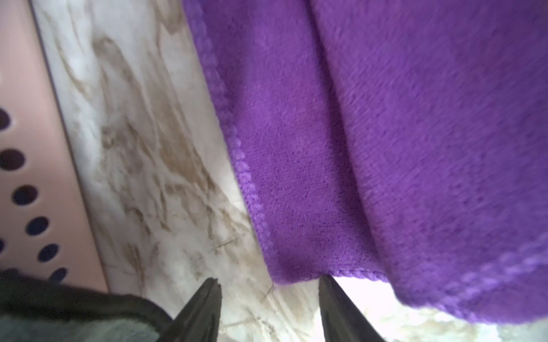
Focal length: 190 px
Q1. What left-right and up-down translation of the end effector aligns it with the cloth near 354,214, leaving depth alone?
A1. 0.035 meters right; 0.038 meters up

